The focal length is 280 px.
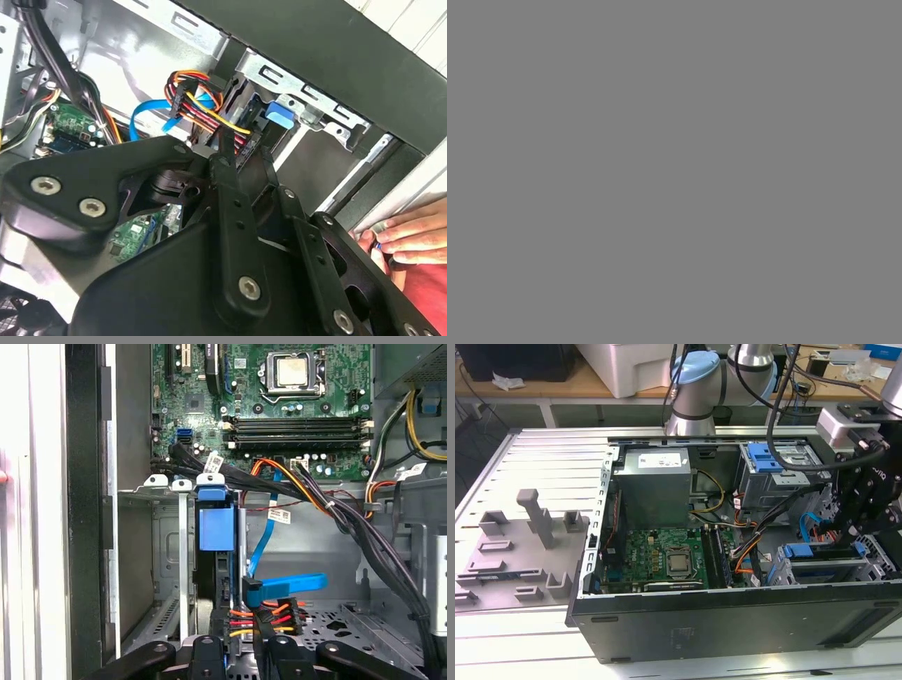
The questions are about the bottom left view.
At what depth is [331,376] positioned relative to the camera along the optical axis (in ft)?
1.01

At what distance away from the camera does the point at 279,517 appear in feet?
0.89

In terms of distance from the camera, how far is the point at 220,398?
12.28 inches

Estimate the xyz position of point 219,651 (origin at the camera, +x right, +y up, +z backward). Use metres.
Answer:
(-0.001, -0.051, -0.103)

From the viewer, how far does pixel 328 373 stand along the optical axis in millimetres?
308

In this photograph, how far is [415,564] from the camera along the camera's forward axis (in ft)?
0.95

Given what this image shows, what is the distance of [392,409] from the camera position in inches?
12.36

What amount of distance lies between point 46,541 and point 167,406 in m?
0.22

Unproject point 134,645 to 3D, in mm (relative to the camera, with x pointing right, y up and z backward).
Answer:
(-65, -95, -203)

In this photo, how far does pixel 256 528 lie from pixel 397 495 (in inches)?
5.86

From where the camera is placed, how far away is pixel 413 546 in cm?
30.2

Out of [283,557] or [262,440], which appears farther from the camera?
[283,557]

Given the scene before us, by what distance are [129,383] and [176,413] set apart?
7.5cm

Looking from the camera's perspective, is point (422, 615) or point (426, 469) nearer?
point (422, 615)

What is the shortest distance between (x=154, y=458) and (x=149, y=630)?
0.18 meters

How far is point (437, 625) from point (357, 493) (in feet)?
0.57

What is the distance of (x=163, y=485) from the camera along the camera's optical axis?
17.3cm

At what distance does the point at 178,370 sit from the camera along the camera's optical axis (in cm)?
31.2

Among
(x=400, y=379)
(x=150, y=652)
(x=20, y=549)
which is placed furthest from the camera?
(x=20, y=549)

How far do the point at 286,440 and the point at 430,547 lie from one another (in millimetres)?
178

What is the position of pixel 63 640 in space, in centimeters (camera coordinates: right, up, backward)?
(-20.0, -15.7, -34.5)

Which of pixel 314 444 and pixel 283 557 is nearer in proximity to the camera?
pixel 314 444

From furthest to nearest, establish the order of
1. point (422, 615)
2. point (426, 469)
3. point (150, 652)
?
point (426, 469)
point (422, 615)
point (150, 652)
